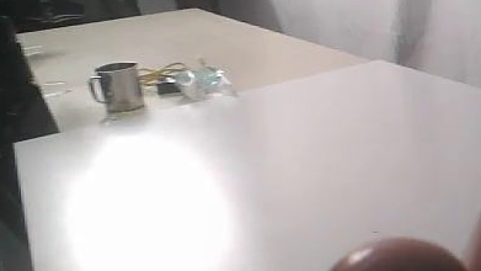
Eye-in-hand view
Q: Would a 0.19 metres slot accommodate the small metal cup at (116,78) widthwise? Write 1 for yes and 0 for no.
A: 1
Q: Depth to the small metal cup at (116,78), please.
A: 1.22 metres.
